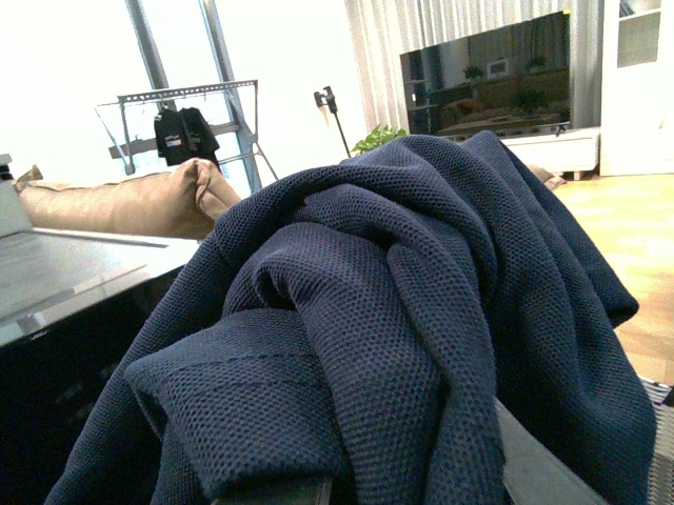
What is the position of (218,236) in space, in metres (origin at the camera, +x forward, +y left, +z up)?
(0.090, 0.025, 0.005)

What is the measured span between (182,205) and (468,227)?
2.162 feet

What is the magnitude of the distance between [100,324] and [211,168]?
0.476 m

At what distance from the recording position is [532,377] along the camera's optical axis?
0.300 feet

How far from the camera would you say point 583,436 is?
0.086m

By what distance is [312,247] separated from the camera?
0.075 meters

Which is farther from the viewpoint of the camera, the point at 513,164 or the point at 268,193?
the point at 513,164

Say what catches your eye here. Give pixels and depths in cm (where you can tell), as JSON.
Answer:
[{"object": "clothes", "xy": [400, 296], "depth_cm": 6.7}, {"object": "drying rack", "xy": [190, 91]}, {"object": "beige cushion", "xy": [138, 201], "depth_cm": 72.9}]

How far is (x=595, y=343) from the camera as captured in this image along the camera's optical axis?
0.094 metres

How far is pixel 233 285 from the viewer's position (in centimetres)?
8.5

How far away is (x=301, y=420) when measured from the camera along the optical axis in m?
0.062

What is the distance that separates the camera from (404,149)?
0.101 metres

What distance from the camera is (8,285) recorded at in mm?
344

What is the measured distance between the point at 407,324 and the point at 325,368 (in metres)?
0.014

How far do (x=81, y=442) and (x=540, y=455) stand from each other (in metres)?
0.098

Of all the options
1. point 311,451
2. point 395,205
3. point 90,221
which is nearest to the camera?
point 311,451

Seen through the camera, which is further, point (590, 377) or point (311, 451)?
point (590, 377)

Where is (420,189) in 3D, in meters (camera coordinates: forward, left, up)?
(0.084, -0.017, 0.014)
